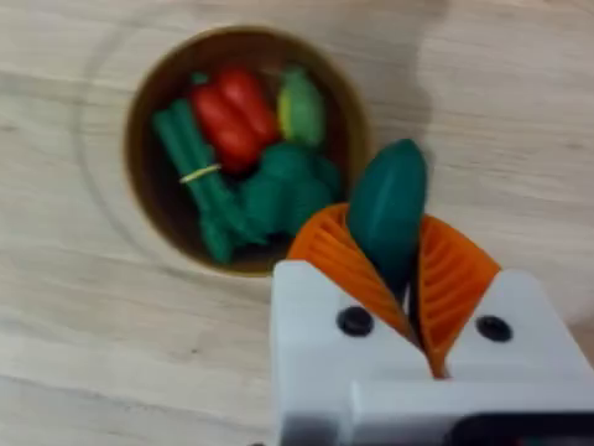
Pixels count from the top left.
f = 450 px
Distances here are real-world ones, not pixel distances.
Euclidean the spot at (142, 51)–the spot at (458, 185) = 25.3 centimetres
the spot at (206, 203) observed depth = 26.4 centimetres
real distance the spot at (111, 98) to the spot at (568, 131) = 33.4 centimetres
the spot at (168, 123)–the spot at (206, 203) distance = 5.1 centimetres
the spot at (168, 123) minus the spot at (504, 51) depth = -7.4 centimetres
